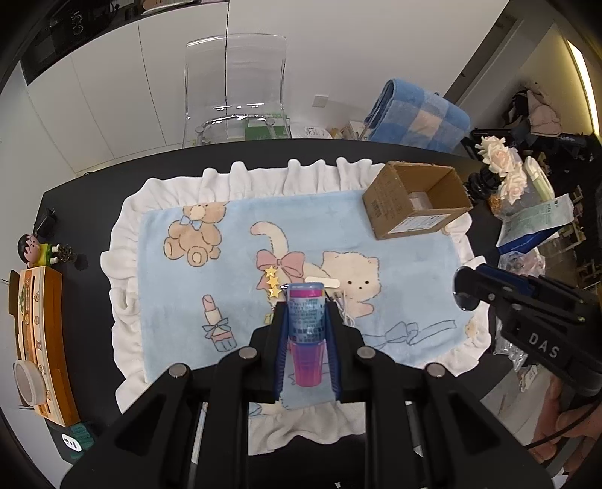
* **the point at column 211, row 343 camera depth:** 11.8 inches
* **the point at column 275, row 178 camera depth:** 16.9 inches
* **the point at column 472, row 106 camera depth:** 65.0 inches
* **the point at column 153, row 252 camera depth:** 12.8 inches
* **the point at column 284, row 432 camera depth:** 10.5 inches
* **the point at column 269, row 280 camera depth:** 13.9 inches
